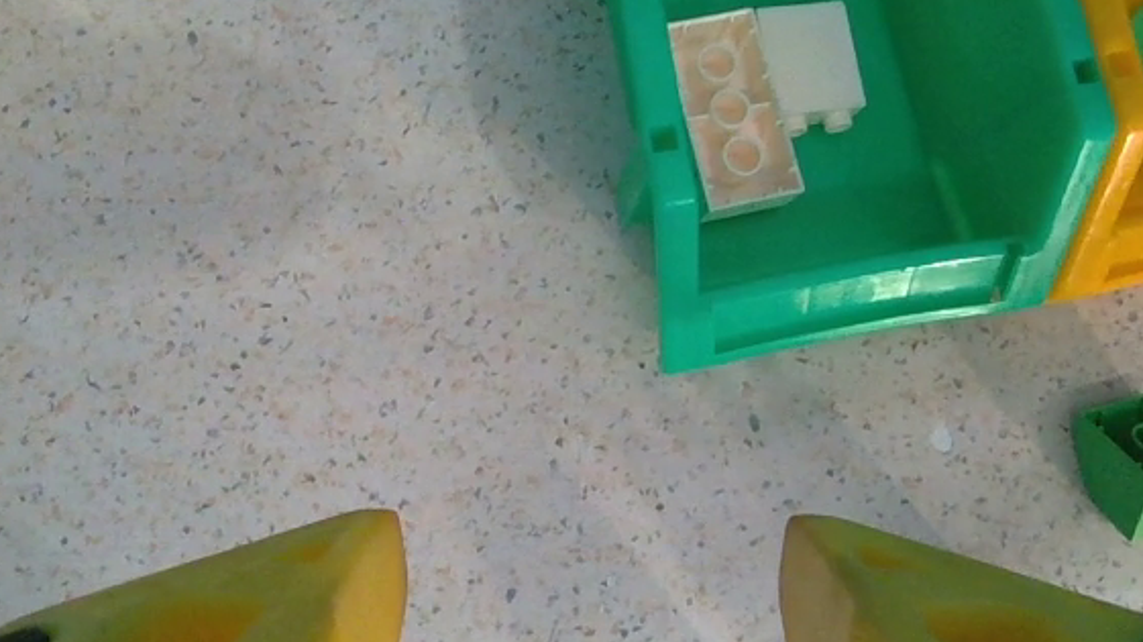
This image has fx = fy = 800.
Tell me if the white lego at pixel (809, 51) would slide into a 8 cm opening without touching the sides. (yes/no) Yes
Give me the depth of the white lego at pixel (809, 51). 10.4 in
